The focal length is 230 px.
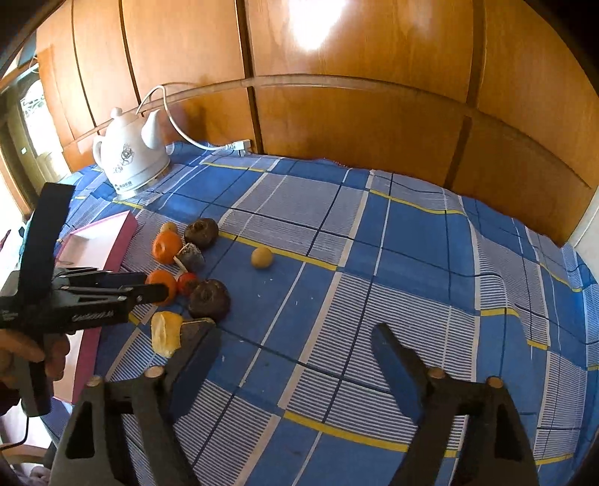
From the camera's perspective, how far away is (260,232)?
289mm

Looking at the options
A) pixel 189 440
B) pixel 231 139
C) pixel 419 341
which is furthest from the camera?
pixel 231 139

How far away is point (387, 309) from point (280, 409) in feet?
0.455

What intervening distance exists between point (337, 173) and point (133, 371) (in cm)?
39.8

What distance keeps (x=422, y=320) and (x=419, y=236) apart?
0.119 meters

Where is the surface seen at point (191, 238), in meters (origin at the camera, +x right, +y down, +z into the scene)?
(-0.128, -0.028, 0.264)

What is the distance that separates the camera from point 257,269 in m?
0.255

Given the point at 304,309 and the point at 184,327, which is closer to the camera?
the point at 184,327

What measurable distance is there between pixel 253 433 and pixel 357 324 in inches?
5.38

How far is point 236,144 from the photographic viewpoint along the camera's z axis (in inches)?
16.64

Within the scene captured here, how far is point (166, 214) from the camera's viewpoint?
325mm

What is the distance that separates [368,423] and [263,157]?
0.451 meters

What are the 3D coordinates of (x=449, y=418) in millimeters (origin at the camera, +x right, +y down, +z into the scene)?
(48, 49, 46)

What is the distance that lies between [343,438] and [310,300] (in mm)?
136

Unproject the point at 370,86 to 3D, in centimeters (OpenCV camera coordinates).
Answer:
(12.2, -28.0, 27.5)

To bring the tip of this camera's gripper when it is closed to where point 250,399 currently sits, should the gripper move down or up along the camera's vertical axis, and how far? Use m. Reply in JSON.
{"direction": "down", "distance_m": 0.081}

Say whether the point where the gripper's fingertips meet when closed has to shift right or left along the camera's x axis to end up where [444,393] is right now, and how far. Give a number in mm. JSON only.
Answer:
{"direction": "right", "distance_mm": 50}

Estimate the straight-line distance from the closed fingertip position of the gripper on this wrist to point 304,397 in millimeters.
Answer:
86

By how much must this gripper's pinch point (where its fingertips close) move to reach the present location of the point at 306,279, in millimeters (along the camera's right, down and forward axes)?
(11, -17, 114)

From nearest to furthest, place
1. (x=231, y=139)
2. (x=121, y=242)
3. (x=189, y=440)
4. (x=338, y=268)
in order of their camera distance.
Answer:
(x=189, y=440), (x=338, y=268), (x=121, y=242), (x=231, y=139)

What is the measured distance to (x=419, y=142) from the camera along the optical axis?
1.029 ft

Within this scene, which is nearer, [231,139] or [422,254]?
[422,254]

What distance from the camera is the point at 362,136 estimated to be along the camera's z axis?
1.151ft

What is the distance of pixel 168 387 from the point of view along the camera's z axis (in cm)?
6.1

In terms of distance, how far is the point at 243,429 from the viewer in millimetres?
149

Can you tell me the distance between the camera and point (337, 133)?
1.198 ft
